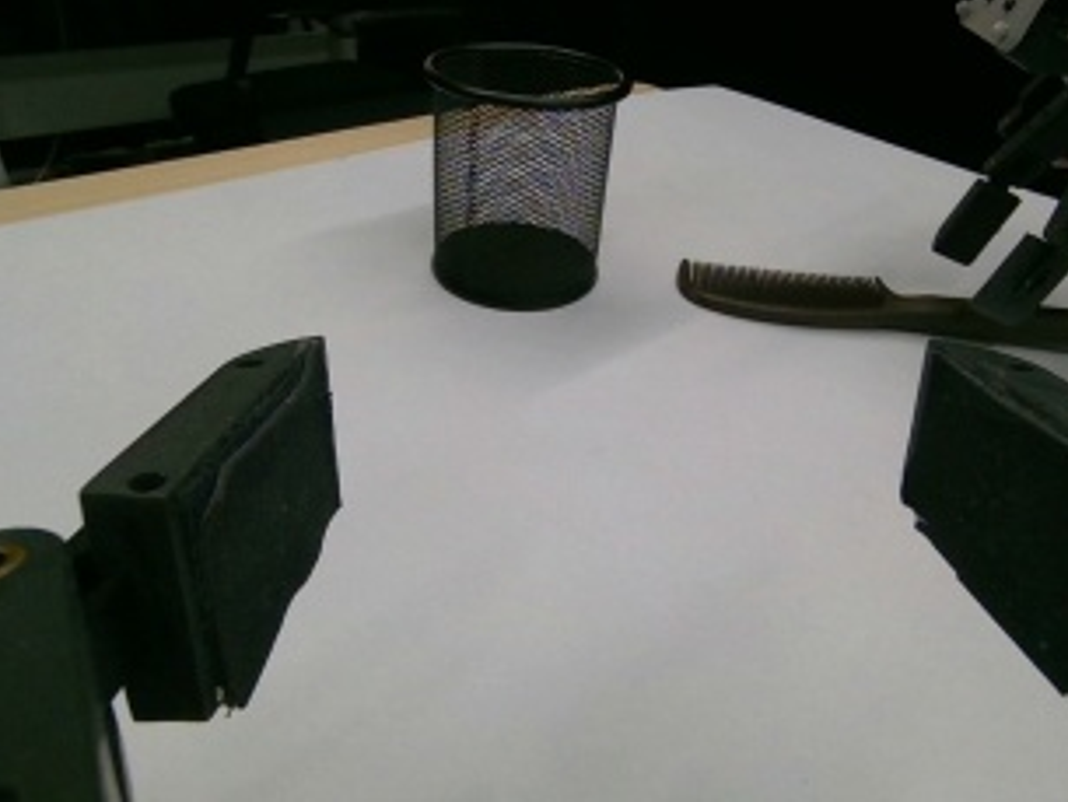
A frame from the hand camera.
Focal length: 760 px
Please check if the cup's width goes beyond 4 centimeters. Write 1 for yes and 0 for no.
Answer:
1
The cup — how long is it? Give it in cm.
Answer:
12.7
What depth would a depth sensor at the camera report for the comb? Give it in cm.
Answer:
36.8
